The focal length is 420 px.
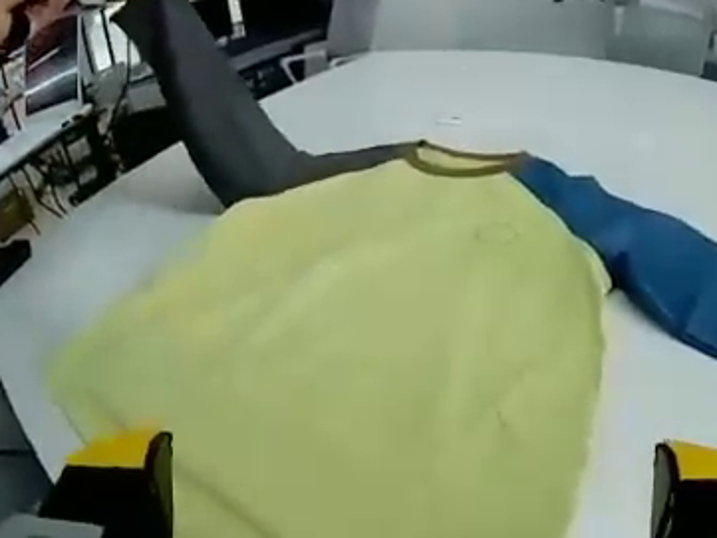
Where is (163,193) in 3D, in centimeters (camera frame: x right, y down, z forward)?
(-26.0, -9.6, 50.8)

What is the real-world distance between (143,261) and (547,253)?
1.181 ft

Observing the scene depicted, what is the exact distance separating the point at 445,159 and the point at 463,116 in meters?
0.16

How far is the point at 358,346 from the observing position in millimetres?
247

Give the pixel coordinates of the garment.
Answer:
(380, 372)

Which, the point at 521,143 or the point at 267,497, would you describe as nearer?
the point at 267,497

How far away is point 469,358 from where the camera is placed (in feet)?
0.73

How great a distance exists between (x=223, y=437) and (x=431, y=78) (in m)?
0.75

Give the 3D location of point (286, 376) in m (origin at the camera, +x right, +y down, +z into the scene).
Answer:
(-0.042, 0.062, 0.237)

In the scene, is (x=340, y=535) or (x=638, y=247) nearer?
(x=340, y=535)

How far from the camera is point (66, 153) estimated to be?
293.2cm

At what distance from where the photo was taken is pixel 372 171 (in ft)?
1.40

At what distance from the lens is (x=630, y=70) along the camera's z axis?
73.3 centimetres

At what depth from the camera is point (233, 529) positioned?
164mm

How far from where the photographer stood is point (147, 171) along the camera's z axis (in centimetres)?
60.1

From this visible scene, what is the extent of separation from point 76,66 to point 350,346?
665mm

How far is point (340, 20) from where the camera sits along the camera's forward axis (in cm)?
208.7
